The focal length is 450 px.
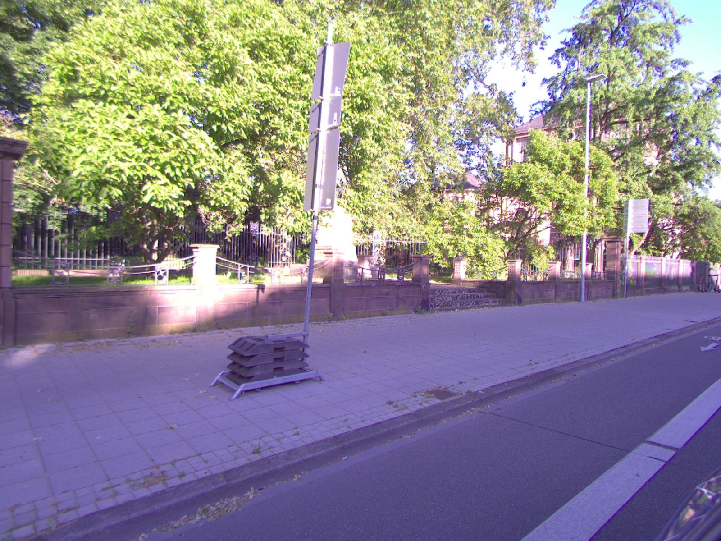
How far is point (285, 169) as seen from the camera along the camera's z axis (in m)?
8.03

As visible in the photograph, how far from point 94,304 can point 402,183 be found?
33.4 m

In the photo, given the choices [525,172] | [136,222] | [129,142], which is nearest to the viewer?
[129,142]

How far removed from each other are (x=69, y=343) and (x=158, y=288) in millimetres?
1471

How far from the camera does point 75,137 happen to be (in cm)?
593

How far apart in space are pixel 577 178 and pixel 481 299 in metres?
8.22

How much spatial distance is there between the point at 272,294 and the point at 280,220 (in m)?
1.56

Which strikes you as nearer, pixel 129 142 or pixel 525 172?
pixel 129 142

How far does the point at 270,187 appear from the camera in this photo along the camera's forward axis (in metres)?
8.30

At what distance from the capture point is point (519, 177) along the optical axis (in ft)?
60.2

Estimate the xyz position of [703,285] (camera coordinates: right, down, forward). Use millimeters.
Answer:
(22795, 933, 30237)

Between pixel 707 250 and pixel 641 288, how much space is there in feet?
58.7

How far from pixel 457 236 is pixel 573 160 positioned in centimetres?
542

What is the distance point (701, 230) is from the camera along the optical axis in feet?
122

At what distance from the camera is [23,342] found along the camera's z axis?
611 centimetres

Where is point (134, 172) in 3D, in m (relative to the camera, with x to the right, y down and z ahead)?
(-2.91, -1.21, 5.68)

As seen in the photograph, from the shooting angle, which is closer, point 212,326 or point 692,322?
point 212,326

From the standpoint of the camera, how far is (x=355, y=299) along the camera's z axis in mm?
10262

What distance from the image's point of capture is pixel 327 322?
30.3 ft

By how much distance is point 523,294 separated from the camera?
1531 centimetres

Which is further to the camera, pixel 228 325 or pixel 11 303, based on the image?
pixel 228 325

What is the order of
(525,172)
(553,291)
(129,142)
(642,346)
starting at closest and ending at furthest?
(129,142), (642,346), (553,291), (525,172)

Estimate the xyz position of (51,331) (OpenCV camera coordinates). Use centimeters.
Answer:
(-444, 85, 635)
